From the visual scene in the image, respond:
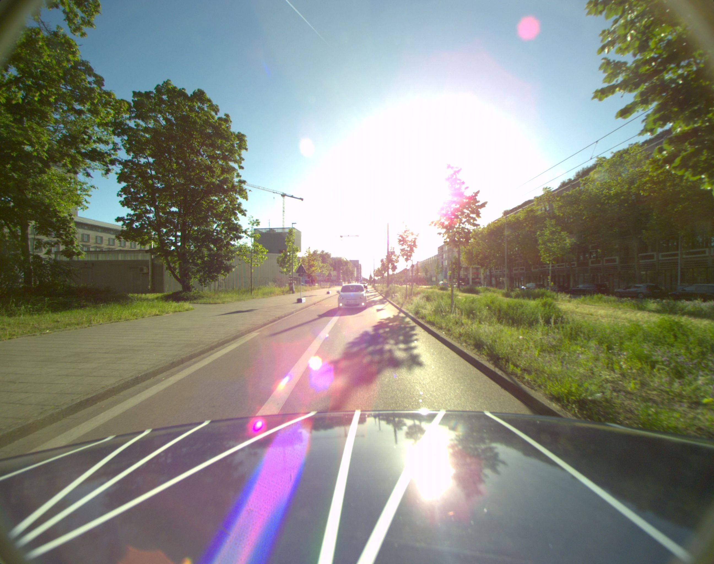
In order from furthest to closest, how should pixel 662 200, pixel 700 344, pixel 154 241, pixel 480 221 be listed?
pixel 662 200, pixel 154 241, pixel 480 221, pixel 700 344

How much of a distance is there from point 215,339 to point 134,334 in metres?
2.76

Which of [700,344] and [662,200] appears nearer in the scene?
[700,344]

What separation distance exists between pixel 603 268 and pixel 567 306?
3853 cm

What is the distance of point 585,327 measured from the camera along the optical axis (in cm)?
703

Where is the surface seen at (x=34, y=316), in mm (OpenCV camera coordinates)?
(-12409, 1217, 9592)

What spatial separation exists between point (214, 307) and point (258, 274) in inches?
993

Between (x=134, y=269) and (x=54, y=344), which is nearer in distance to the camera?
(x=54, y=344)

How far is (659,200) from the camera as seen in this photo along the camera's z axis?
22.3m

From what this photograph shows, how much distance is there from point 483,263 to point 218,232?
2852 cm

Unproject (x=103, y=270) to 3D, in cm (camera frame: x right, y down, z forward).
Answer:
(-2395, -130, 2353)

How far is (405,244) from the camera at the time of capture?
771 inches

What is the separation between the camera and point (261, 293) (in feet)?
80.9

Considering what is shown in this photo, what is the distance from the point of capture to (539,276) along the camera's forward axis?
6251cm

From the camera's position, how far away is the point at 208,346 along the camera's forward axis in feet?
21.0

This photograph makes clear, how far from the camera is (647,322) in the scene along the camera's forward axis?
8.19 m

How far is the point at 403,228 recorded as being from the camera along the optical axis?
19765 millimetres

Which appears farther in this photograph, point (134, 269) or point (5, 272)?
point (134, 269)

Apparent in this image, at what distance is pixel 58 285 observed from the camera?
14085mm

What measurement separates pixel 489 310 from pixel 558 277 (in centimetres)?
6177

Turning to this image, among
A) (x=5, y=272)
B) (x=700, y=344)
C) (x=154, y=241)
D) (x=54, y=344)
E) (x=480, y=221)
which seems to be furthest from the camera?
(x=154, y=241)

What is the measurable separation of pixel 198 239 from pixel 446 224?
18.2 m

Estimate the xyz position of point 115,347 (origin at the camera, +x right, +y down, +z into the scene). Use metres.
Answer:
(-5.97, 1.54, 6.16)
